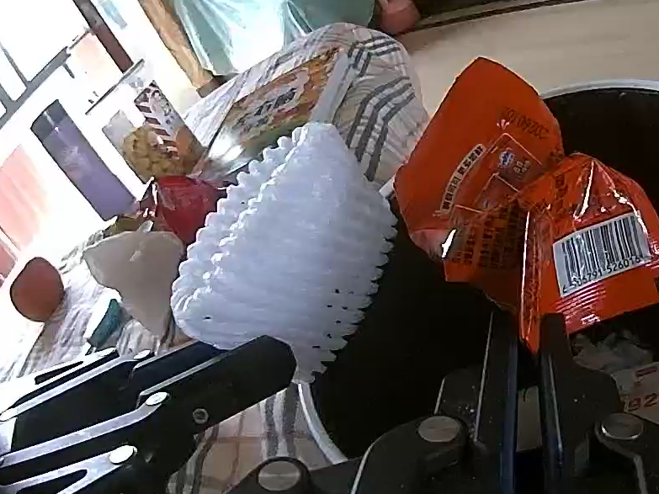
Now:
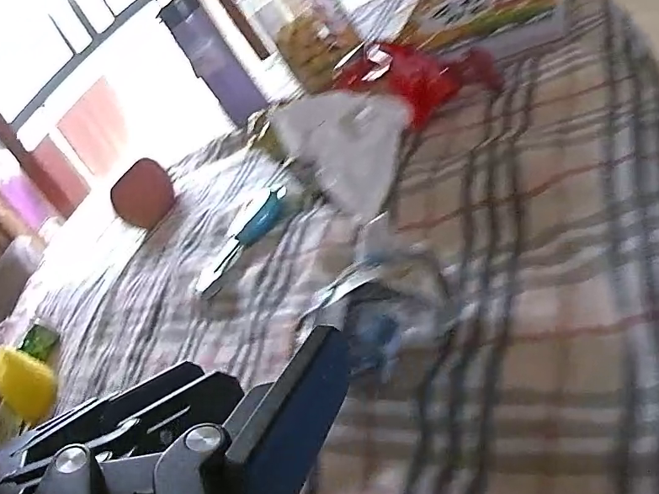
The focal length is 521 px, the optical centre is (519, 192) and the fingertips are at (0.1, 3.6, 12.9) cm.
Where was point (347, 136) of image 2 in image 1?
[129, 273]
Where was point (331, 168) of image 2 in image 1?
[125, 296]
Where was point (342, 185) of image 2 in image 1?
[137, 309]
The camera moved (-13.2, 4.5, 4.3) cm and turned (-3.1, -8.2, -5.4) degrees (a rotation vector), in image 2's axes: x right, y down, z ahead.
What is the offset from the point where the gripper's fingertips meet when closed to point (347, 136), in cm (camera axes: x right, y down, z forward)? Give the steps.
In image 1: (129, 273)
Lens distortion: too large to triangulate
Depth by eye ≈ 27.7 cm
Right of the camera ≈ -9.6 cm
Down from the camera ≈ -3.1 cm
Offset = (right, down, depth) - fingertips = (-9.6, -3.1, 27.7) - (0.1, 3.6, 12.9) = (-9.7, -6.7, 14.8) cm
Is that point where the fingertips would close? no
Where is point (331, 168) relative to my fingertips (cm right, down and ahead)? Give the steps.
In image 1: (125, 296)
Lens distortion: too large to triangulate
Depth by eye ≈ 28.0 cm
Right of the camera ≈ -10.6 cm
Down from the camera ≈ -1.3 cm
Offset = (right, down, depth) - fingertips = (-10.6, -1.3, 28.0) - (0.1, 3.6, 12.9) = (-10.7, -4.9, 15.1) cm
Is that point where the fingertips would close? no
